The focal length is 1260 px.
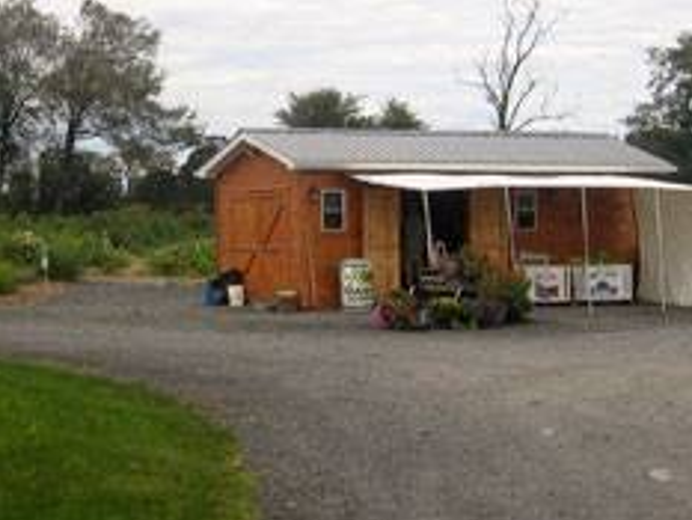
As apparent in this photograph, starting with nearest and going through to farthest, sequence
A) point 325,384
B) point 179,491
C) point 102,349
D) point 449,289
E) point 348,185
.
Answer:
point 179,491 < point 325,384 < point 102,349 < point 449,289 < point 348,185

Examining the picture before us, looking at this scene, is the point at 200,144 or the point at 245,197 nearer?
the point at 245,197

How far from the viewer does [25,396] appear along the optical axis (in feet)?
35.6

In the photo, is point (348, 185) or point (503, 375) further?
point (348, 185)

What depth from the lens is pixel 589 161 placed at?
26.4 m

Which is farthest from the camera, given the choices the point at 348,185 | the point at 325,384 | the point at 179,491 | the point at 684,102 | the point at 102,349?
the point at 684,102

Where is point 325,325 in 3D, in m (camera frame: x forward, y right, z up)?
(19.76, -0.34, -1.03)

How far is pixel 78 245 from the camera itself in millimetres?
32228

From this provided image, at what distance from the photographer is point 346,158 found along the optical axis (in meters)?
23.7

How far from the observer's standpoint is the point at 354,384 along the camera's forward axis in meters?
13.1

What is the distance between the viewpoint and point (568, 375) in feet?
44.9

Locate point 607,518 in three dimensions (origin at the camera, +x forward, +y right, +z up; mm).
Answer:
(7390, 1503, -1494)

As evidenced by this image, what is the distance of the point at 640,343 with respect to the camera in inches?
670

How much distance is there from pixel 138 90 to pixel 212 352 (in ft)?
135

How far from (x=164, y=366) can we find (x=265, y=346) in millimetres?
2439

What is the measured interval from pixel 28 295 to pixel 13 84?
3197 cm

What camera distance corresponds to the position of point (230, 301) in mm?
23687

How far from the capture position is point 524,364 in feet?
48.5

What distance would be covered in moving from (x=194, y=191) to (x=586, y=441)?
4665 centimetres

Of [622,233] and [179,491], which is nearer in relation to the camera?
[179,491]

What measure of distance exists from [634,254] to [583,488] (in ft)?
59.1

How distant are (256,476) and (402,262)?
18066 mm

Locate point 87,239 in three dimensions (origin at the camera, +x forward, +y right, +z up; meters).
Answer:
(34.34, -7.15, 0.57)
